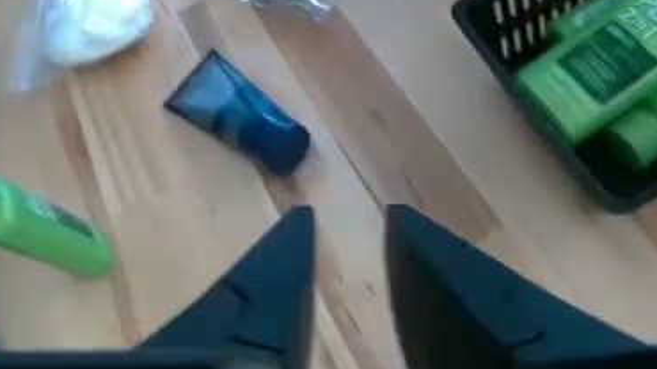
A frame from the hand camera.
In image terms, the vertical direction the white packet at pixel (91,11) must move to reach the dark tube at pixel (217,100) is down.
To reach the horizontal middle of the picture, the white packet must slide right.
To align with the gripper, the dark tube must be shifted in the image frame to the right.
